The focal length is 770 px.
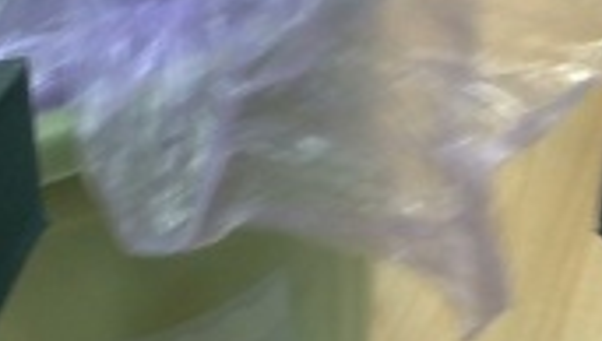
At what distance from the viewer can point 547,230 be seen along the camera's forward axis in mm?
352

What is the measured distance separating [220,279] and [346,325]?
8.5 cm

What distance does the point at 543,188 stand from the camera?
0.37m

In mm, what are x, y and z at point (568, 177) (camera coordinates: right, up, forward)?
(127, -3, 373)

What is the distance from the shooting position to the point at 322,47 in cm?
10.4

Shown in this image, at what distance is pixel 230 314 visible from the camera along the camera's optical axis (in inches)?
7.83

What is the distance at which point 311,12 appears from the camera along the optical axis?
10.4cm

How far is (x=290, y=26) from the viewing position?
0.341ft

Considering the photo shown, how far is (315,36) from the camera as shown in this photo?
10.4cm

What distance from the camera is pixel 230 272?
189 millimetres

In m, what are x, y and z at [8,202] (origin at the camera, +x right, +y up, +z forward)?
(-0.034, -0.004, 0.088)

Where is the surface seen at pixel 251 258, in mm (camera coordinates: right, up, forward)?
(-12, -21, 191)

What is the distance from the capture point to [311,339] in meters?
0.24
